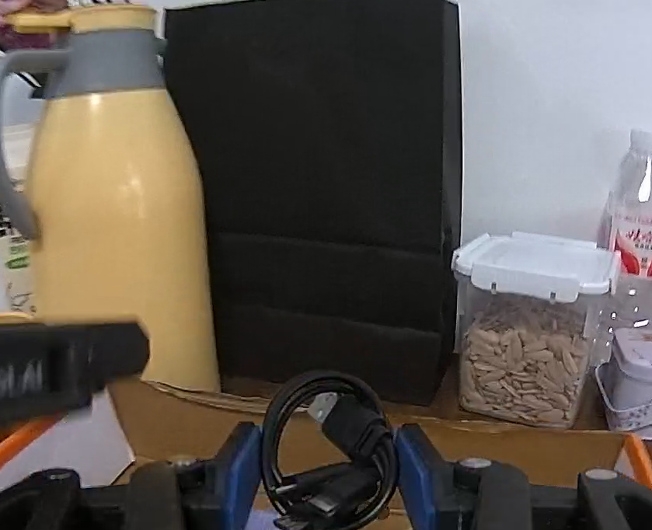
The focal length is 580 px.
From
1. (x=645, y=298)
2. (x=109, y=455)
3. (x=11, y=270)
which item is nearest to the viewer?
(x=109, y=455)

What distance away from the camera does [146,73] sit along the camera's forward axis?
0.377 m

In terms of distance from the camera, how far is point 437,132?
401 millimetres

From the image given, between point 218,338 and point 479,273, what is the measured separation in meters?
0.248

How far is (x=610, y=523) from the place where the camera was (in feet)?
0.227

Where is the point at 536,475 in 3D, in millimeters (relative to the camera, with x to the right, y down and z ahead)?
(118, 117, 294)

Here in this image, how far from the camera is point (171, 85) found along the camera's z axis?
0.487 m

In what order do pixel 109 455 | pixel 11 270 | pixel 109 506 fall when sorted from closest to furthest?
pixel 109 506 → pixel 109 455 → pixel 11 270

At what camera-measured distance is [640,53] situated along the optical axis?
0.436 metres

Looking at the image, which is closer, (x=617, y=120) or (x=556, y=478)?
(x=556, y=478)

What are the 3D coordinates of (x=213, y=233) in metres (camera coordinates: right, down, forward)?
(-0.099, -0.028, 0.502)

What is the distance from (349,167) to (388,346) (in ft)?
0.476

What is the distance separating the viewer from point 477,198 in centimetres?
52.4

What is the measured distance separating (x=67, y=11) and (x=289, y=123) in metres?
0.195

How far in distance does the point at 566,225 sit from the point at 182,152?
1.125 ft

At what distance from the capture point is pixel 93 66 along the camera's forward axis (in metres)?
0.356

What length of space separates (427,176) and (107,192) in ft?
0.736

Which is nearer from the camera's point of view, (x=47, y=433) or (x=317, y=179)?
(x=47, y=433)

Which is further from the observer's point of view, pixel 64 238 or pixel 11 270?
pixel 11 270

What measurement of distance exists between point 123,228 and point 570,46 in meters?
0.400

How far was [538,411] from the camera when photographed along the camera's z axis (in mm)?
411

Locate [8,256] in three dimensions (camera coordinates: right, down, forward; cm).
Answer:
(-30.0, -1.2, 49.1)

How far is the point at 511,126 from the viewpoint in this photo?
496 millimetres
